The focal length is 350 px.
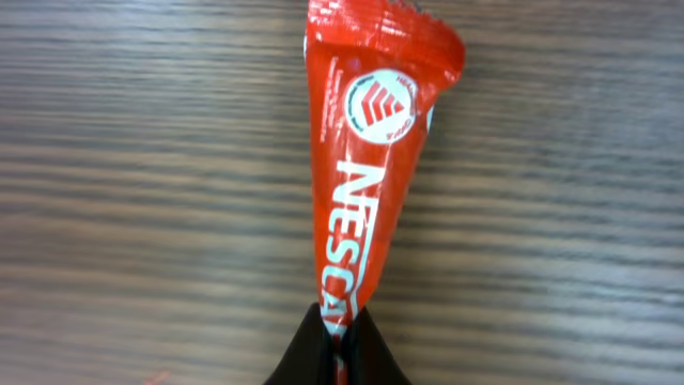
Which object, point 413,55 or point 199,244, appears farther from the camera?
point 199,244

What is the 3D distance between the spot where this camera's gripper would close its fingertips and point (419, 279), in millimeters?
25

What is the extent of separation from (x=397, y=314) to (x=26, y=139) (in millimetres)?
115

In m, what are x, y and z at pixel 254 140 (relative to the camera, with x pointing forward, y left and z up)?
(0.090, 0.022, 0.013)

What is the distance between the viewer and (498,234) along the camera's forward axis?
0.093 metres

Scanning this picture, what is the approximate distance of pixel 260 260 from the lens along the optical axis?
0.101m

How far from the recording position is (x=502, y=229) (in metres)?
0.092

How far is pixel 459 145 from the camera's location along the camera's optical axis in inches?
3.40

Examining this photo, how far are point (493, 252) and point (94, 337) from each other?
0.425ft

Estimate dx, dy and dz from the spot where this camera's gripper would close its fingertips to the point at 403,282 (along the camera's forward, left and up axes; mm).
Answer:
(5, -19, 9)

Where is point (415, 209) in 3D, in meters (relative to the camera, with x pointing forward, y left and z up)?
(0.092, -0.020, -0.005)

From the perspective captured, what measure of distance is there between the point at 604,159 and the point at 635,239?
0.025 meters

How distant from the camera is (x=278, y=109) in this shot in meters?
0.087

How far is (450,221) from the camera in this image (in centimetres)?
9.3

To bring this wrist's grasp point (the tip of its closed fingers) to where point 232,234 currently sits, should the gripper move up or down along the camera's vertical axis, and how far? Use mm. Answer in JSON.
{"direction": "up", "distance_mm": 22}

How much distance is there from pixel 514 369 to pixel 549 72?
0.285 ft

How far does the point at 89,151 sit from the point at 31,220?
0.032 meters

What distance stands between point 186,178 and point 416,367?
0.090m

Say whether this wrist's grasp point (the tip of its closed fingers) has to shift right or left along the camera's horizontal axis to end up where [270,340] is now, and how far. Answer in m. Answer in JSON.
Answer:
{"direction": "left", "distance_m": 0.021}

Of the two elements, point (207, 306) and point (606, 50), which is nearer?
point (606, 50)

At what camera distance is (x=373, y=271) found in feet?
0.248

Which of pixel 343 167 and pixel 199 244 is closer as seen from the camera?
pixel 343 167

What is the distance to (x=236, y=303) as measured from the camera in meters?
0.106

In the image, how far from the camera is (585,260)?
94mm

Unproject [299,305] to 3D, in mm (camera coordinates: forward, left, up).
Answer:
(105, 12, -34)
